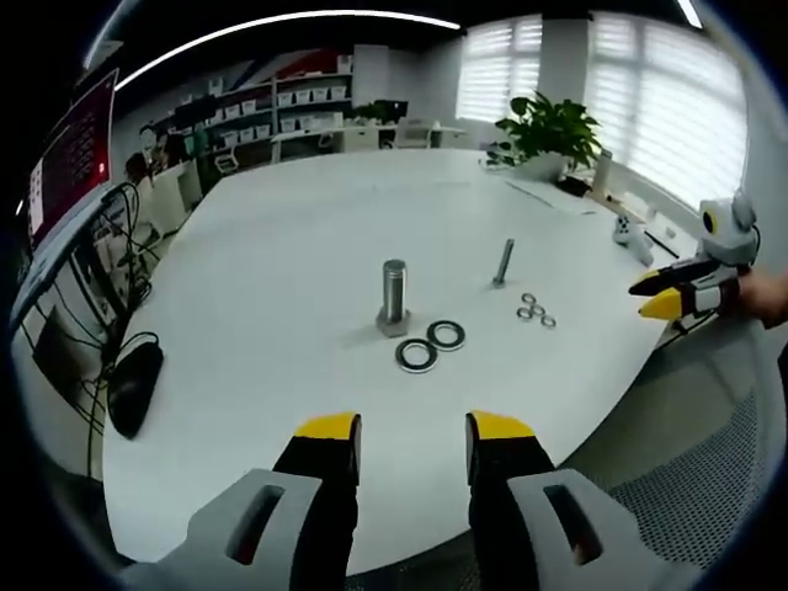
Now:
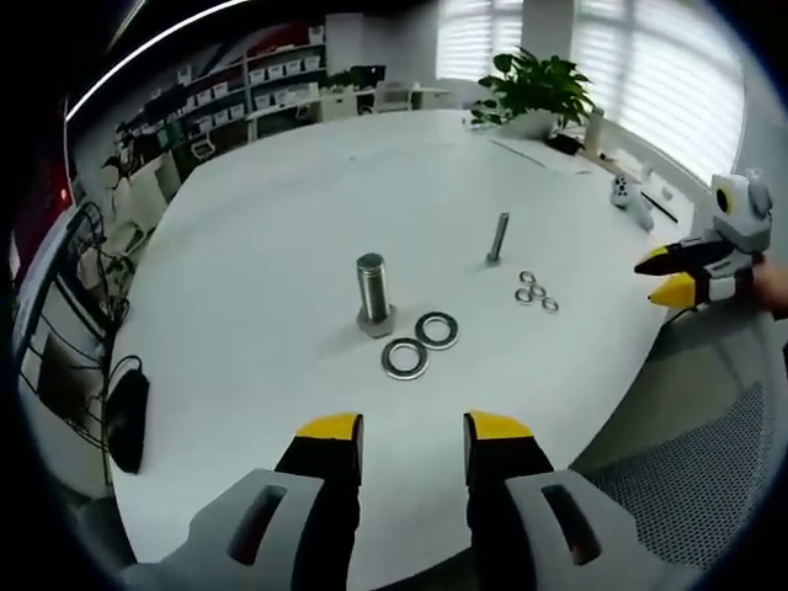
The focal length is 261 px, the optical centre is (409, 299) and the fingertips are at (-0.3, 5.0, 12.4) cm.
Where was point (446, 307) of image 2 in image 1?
[455, 317]
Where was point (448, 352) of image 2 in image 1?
[456, 353]
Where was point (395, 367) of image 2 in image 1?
[407, 361]
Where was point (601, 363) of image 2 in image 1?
[595, 375]
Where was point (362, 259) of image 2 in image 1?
[388, 262]
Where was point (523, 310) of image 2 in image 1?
[524, 326]
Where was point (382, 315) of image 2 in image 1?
[399, 317]
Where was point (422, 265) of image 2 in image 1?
[436, 281]
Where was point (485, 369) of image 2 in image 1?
[488, 371]
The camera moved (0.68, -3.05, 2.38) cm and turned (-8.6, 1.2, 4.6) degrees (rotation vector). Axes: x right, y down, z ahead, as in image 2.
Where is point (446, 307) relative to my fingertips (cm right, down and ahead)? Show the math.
Match in image 1: (455, 317)
Lens distortion: small
Corrected for the turn = (455, 317) rotated by (8.6, -1.2, -4.6) degrees = (449, 274)
Parallax in y = 274 - 307 = -33 px
Pixels from centre = 274 - 299 = -25 px
Depth = (focal length * move down - pixels from centre * move ahead) / parallax = (261 * (-3.05) - (-25) * 2.38) / (-33) = (-796.05 - (-59.5)) / (-33) = -736.55 / (-33) = 22.3 cm
Right of the camera = (x - centre x) * depth / focal length = (446 - 409) * 22.3 / 261 = 3.2 cm
Down from the camera = (y - centre y) * depth / focal length = (307 - 299) * 22.3 / 261 = 0.7 cm
Offset = (right, down, depth) - fingertips = (3.2, 0.7, 22.3) - (-0.3, 5.0, 12.4) = (3.5, -4.3, 9.9) cm
Between the fingers? no
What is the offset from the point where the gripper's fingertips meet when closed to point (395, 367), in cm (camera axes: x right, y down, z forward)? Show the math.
Match in image 1: (407, 361)
Lens distortion: small
Corrected for the turn = (407, 361) rotated by (8.6, -1.2, -4.6) degrees = (405, 321)
Parallax in y = 321 - 367 = -46 px
Pixels from centre = 321 - 299 = 22 px
Depth = (focal length * move down - pixels from centre * move ahead) / parallax = (261 * (-3.05) - 22 * 2.38) / (-46) = (-796.05 - 52.36) / (-46) = -848.41 / (-46) = 18.4 cm
Right of the camera = (x - centre x) * depth / focal length = (395 - 409) * 18.4 / 261 = -1.0 cm
Down from the camera = (y - centre y) * depth / focal length = (367 - 299) * 18.4 / 261 = 4.8 cm
Offset = (right, down, depth) - fingertips = (-1.0, 4.8, 18.4) - (-0.3, 5.0, 12.4) = (-0.7, -0.2, 6.0) cm
Between the fingers? no
